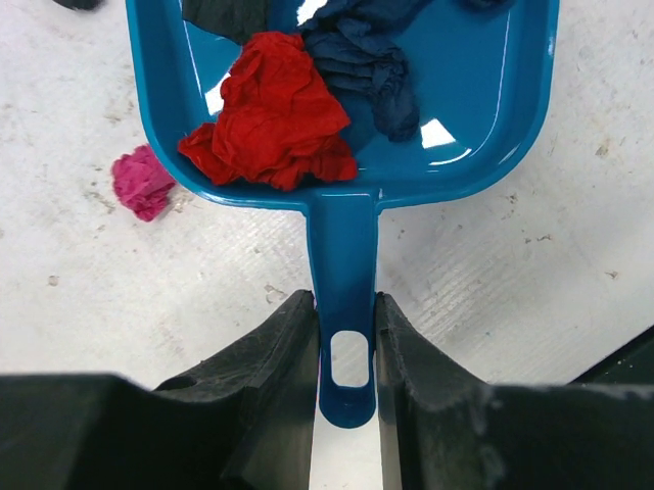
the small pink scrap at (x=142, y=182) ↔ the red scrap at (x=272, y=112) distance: 15.0 cm
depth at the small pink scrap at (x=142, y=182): 25.1 cm
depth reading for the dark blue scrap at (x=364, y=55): 13.1 cm
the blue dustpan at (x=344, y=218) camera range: 13.0 cm
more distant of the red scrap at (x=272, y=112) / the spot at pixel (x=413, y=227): the spot at pixel (x=413, y=227)
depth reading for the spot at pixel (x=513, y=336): 25.0 cm
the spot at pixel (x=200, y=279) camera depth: 27.6 cm
